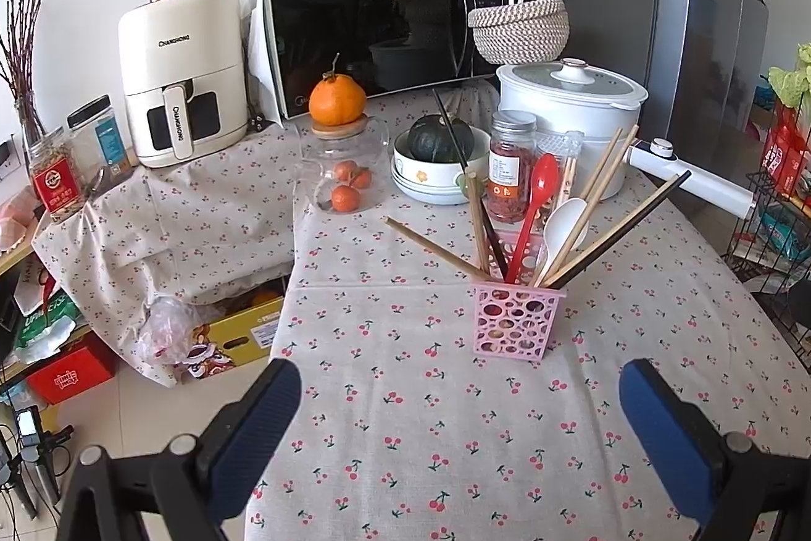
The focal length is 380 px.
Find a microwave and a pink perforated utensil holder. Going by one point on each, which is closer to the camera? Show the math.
Microwave: pixel (390, 15), depth ~ 54.1 cm
Pink perforated utensil holder: pixel (514, 316), depth ~ 31.9 cm
Depths: 31.9 < 54.1
Answer: pink perforated utensil holder
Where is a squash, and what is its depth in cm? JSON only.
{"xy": [336, 102], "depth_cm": 45.6}
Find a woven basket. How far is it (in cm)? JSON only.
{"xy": [521, 32], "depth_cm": 50.2}
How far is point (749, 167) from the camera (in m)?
1.466
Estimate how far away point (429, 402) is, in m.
0.319
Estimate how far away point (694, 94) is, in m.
0.651
